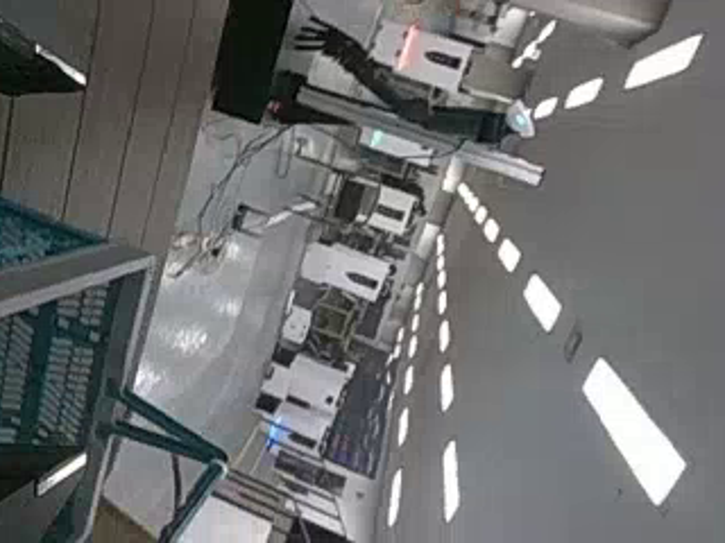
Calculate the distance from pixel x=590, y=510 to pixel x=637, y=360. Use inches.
36.6 in
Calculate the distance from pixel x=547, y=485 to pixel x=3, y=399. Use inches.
145.9 in
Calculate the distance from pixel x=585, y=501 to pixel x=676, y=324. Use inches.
45.9 in
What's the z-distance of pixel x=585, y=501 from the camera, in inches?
118.9 in
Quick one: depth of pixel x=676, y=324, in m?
2.900 m
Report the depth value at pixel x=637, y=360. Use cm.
308.8 cm
